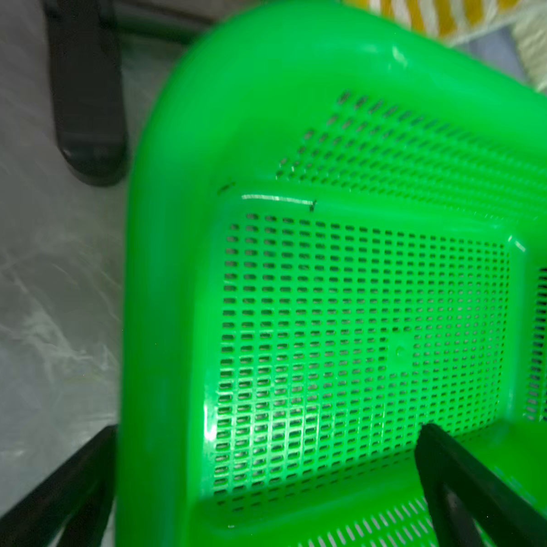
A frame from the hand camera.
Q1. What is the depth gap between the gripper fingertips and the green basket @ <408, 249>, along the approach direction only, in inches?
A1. about 5.8 in

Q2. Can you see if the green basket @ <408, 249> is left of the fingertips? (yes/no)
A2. no

